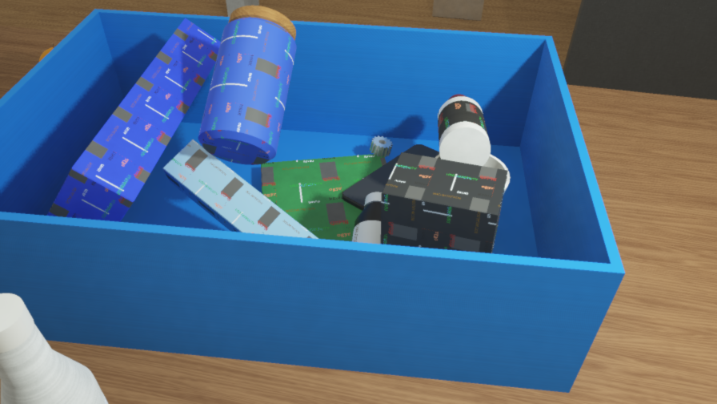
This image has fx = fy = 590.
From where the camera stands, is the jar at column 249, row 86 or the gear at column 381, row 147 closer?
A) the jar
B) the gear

A

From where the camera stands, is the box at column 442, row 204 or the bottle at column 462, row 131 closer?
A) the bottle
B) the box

B

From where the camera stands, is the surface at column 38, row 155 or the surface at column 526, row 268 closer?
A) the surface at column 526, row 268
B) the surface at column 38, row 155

A

